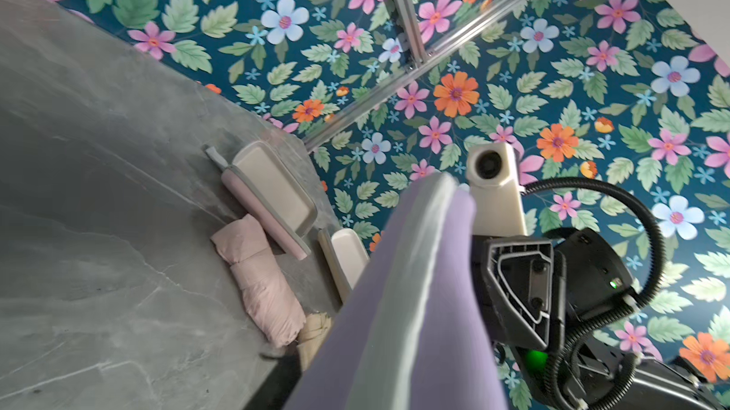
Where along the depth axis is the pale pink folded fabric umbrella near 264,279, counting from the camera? 378 mm
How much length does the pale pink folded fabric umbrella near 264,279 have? 160 mm
